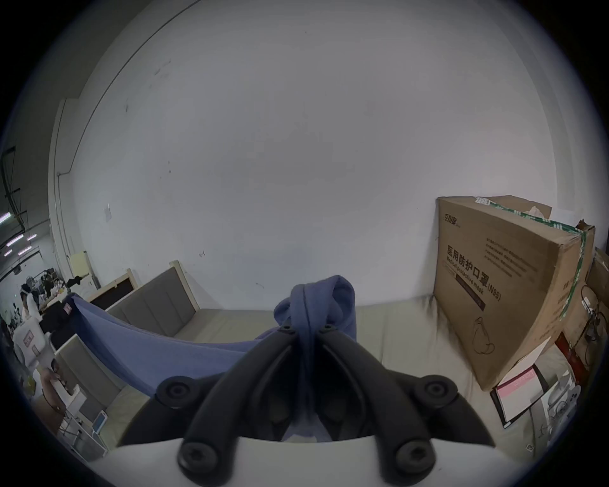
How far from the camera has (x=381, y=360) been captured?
52.6 cm

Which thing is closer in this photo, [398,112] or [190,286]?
[398,112]

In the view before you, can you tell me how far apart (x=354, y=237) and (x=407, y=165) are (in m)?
0.396

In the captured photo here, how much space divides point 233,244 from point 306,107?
0.749 metres

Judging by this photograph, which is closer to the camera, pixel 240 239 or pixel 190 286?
pixel 240 239

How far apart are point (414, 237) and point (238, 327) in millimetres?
994

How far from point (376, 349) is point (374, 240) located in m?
0.462

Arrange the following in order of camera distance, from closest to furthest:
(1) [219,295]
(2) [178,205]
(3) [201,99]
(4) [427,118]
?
(4) [427,118] < (3) [201,99] < (2) [178,205] < (1) [219,295]

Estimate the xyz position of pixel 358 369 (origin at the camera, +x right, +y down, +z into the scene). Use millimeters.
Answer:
(21, 50, 58)

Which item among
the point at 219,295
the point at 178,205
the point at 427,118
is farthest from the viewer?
the point at 219,295

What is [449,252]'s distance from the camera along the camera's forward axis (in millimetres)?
599

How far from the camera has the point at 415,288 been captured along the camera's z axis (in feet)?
2.616

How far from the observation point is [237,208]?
2.716 ft

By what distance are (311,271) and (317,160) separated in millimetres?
512

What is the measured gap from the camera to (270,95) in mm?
622

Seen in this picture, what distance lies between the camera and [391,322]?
69.2 cm

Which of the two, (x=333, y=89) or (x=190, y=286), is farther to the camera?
(x=190, y=286)

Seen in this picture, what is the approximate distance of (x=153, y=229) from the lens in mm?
987

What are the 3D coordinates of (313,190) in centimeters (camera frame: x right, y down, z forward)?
(3.8, -22.5, 74.2)

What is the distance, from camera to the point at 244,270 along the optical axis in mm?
936

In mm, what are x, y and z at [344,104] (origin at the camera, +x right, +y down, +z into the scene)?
(168, -579, 593)

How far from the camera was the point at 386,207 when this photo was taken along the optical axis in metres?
0.710

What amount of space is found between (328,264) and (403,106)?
0.806 meters
